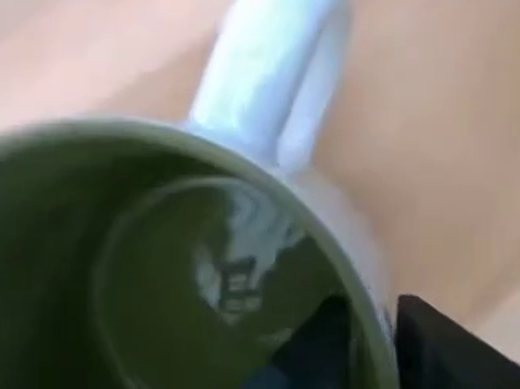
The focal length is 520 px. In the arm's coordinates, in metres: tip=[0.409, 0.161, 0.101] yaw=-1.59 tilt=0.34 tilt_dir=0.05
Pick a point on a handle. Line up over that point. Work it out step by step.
Handle: pixel (271, 50)
Where the gripper would land: (357, 280)
Offset right in the image: about -0.018 m
Offset up in the image: about 0.048 m
Image right, in the arm's axes = (cos(yaw), sin(yaw)) = (cos(-1.59), sin(-1.59)) = (-0.019, -1.000)
Image up, in the arm's axes = (-sin(yaw), cos(yaw)) = (1.000, -0.019)
Move = offset right * image right + offset up * image up = -0.018 * (-0.019, -1.000) + 0.048 * (1.000, -0.019) = (0.048, 0.017) m
Goal = tip + move = (0.409, 0.161) + (0.048, 0.017) = (0.457, 0.178) m
Length of the move = sqrt(0.048^2 + 0.017^2) = 0.051 m
Already lined up (within 0.02 m)? 0.051 >= 0.02, so no
